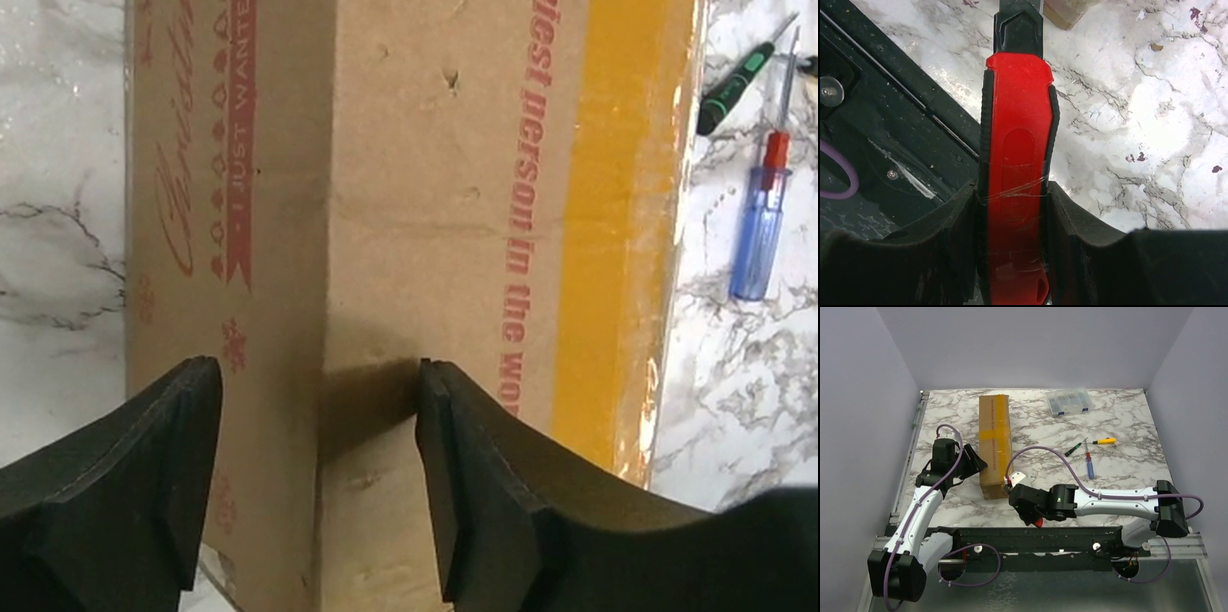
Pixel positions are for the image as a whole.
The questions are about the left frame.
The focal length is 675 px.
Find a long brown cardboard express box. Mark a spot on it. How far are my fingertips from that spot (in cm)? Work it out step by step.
Where the fingertips would meet: pixel (318, 375), depth ≈ 14.9 cm
Long brown cardboard express box: pixel (448, 179), depth ≈ 14.4 cm
Ahead = object depth − fingertip depth = 14.4 − 14.9 = -0.5 cm
Right of the fingertips ≈ 2.8 cm
Down from the fingertips ≈ -4.2 cm
Total distance = √(ahead² + right² + down²) = √((-0.5)² + 2.8² + (-4.2)²) = 5.1 cm
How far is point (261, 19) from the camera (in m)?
0.148
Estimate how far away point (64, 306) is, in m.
0.240
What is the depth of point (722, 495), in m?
0.536
